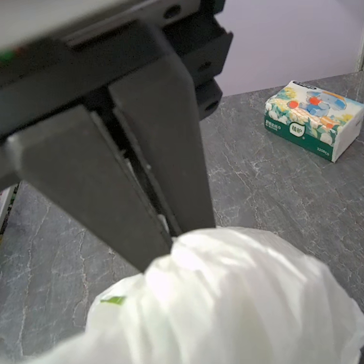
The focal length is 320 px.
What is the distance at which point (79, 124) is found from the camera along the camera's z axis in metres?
0.082

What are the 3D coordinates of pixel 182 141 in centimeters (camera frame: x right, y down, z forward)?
(0.1, -1.0, 9.1)

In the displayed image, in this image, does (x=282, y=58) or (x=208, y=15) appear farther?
(x=282, y=58)

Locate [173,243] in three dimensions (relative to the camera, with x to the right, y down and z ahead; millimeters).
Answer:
(-2, 16, 93)

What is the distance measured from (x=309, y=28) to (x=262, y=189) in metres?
0.358

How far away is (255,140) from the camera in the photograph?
0.560 metres

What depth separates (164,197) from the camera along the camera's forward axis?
9.2 cm

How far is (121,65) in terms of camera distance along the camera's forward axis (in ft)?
0.281

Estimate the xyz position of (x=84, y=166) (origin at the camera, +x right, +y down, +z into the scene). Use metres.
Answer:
(-0.022, -0.003, 0.083)

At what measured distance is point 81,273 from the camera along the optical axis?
1.475 ft

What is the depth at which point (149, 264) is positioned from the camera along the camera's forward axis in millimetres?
91

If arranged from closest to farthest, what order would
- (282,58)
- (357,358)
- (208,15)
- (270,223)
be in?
(357,358)
(208,15)
(270,223)
(282,58)

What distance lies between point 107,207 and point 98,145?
0.015 meters

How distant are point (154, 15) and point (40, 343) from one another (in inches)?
15.61

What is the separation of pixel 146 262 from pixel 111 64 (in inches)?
1.92

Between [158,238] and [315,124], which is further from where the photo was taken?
[315,124]

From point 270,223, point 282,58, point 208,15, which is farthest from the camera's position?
point 282,58

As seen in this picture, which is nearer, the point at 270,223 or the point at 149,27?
the point at 149,27

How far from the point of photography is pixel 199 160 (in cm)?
9.3

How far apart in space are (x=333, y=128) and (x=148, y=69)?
17.43 inches

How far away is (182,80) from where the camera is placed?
0.291 feet

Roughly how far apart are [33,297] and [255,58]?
1.774 feet

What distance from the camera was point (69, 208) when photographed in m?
0.084
